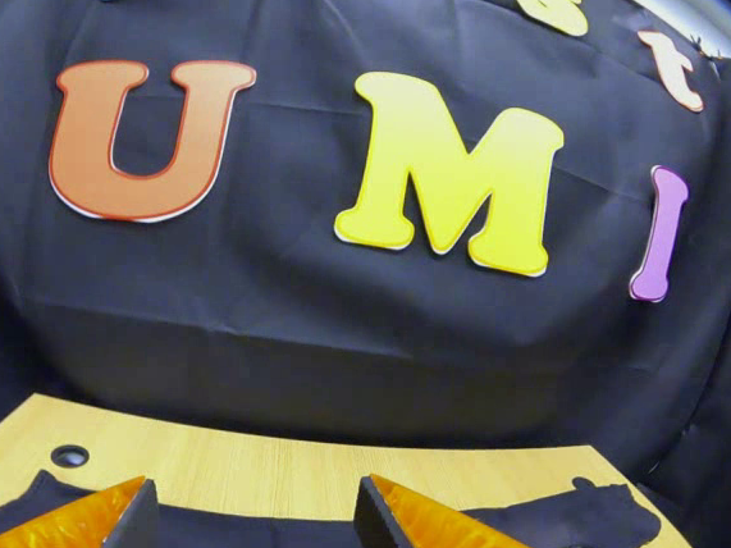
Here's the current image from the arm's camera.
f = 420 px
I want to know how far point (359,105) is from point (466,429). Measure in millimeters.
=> 612 millimeters
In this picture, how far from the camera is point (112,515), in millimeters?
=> 86 millimeters
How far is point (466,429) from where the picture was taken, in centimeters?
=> 65.9 centimeters
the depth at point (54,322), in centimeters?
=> 48.4 centimeters
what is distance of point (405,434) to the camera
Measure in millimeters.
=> 636 millimeters
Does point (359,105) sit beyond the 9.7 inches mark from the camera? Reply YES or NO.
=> YES
